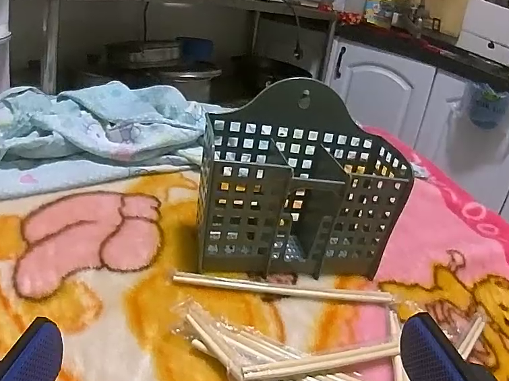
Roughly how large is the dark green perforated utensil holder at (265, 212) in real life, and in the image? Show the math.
Real span ≈ 17.6 cm
Edges: (303, 273), (308, 78)
Apparent span = √((308 - 303)² + (273 - 78)²) = 195 px
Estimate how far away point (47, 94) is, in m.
0.70
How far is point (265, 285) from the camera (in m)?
0.34
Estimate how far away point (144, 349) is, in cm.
27.4
